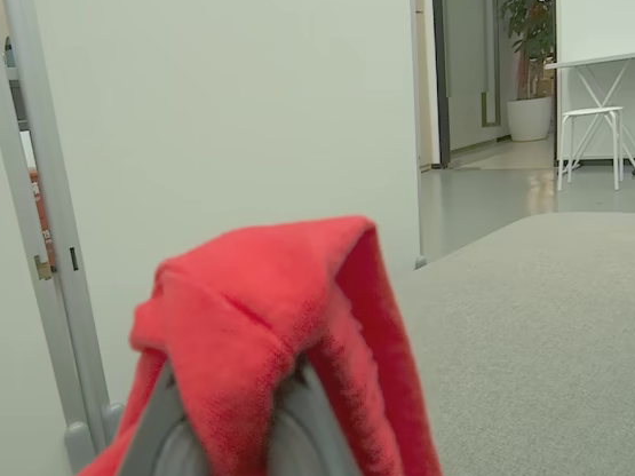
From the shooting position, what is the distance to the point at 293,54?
1.093 metres

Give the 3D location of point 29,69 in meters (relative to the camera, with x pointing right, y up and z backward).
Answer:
(-0.381, 0.228, -0.704)

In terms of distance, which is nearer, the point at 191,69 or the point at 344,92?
the point at 191,69

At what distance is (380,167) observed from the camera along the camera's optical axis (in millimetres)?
1346

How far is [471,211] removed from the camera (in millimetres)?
3242

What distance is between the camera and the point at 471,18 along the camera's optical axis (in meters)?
4.799

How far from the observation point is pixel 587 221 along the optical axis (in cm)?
118.5

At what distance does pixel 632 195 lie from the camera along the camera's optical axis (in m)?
3.233

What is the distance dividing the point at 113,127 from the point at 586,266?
73.6 centimetres

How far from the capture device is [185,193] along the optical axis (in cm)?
91.7

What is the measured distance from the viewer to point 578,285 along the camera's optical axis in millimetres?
827

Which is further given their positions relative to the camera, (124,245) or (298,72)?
(298,72)

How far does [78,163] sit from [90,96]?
0.320 ft

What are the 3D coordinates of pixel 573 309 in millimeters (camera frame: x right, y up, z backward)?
(313, -90, -745)

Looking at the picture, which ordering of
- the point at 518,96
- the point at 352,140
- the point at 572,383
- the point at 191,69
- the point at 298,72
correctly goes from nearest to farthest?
the point at 572,383 → the point at 191,69 → the point at 298,72 → the point at 352,140 → the point at 518,96

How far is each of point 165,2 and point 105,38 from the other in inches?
4.98

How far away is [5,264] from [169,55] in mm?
415
